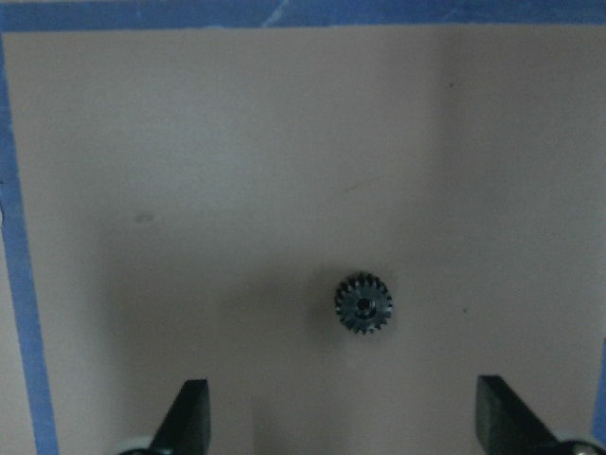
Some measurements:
* **EE-frame delta to the gear:** right 1.0 cm; up 2.9 cm; forward 1.3 cm
